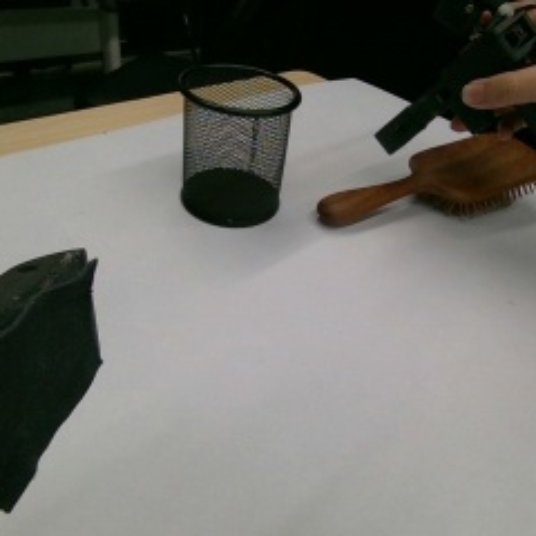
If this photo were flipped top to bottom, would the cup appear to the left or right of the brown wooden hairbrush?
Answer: left
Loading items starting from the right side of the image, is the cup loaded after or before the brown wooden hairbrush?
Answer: after
